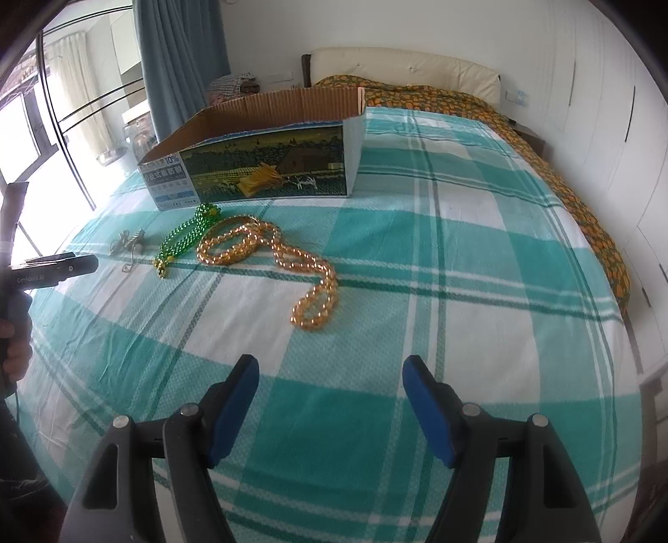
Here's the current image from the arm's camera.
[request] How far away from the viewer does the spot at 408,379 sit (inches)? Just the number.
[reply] 4.1
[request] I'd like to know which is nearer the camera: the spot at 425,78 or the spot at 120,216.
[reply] spot at 120,216
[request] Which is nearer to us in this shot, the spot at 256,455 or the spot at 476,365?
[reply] spot at 256,455
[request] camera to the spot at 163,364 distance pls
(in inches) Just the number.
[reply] 6.2
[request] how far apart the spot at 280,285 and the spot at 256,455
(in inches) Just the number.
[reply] 4.8
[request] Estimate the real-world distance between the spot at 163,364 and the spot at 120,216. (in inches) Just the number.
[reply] 13.5
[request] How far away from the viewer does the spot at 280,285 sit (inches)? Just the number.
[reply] 7.7
